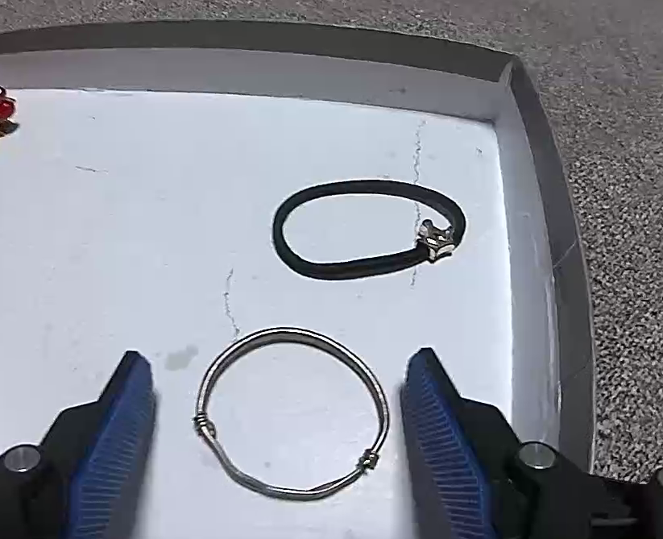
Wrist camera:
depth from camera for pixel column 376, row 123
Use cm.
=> around 19.6 centimeters
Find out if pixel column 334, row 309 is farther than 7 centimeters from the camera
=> yes
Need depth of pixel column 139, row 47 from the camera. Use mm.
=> around 193 millimeters
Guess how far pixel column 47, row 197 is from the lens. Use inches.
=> around 6.7 inches
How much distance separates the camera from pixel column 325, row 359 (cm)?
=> around 13.6 centimeters
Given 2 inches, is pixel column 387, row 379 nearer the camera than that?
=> no
